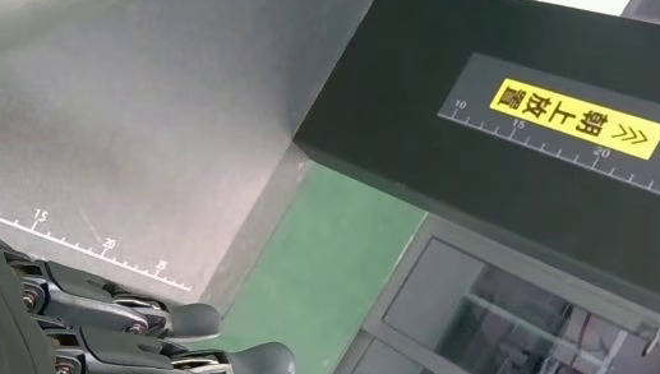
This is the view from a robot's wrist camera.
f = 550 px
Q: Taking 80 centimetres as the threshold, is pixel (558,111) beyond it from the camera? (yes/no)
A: No
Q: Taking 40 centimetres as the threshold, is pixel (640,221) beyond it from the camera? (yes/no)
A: No
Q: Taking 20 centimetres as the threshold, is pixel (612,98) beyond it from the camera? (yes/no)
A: Yes
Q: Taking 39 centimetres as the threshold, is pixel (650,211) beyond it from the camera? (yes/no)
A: No
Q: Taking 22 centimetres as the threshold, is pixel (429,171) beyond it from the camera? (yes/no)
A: Yes
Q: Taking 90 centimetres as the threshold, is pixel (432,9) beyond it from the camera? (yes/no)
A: No
